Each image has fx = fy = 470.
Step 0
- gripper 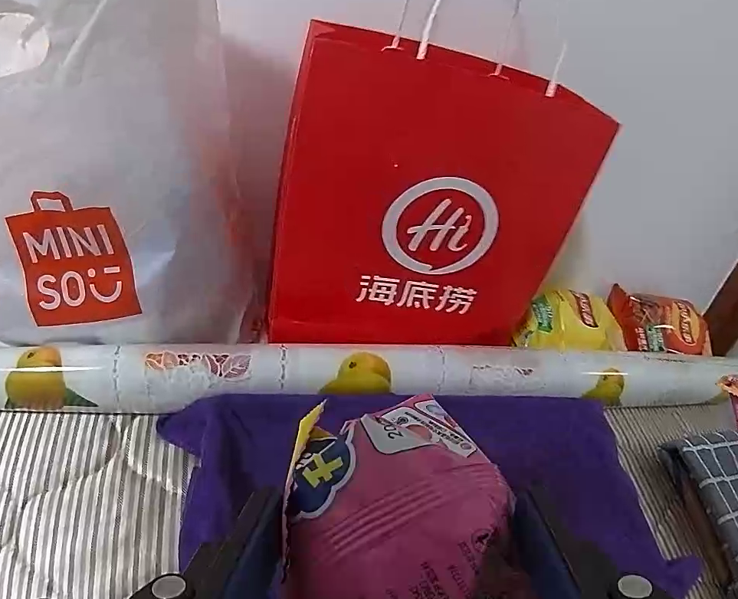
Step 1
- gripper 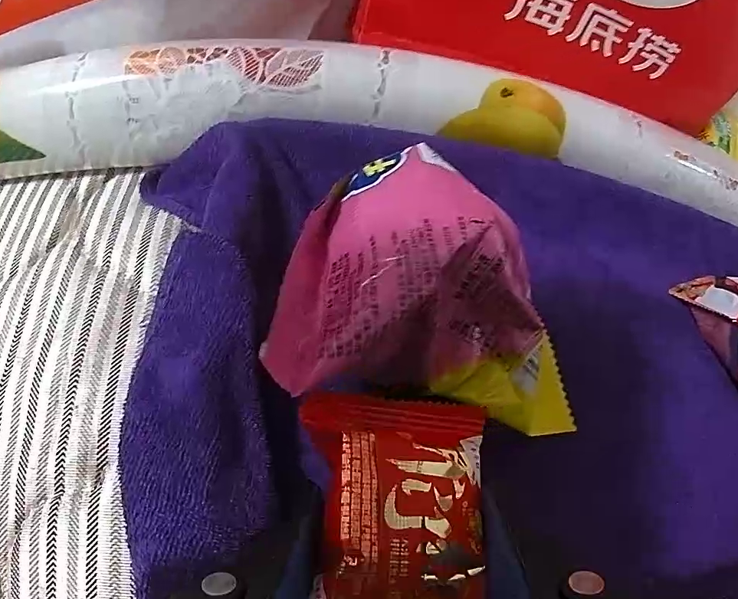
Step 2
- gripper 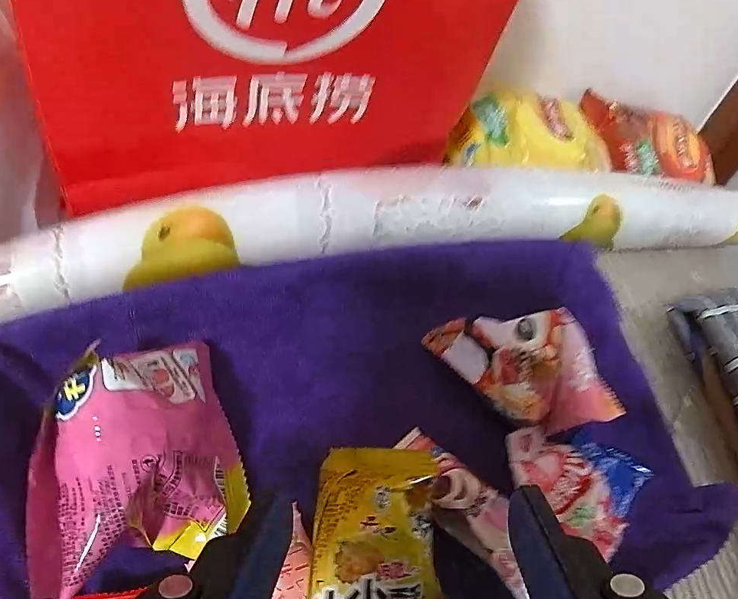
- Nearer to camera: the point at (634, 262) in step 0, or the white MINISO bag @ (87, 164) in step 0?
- Should be the white MINISO bag @ (87, 164) in step 0.
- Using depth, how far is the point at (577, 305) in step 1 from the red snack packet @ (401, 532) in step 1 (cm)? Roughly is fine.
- Around 14 cm.
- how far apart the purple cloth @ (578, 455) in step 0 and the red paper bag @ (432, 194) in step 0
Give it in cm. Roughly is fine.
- Just about 26 cm.
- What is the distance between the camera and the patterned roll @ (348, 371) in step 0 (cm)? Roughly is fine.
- Looks like 34 cm.
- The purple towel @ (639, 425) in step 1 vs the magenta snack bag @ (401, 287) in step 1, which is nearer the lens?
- The nearer one is the magenta snack bag.
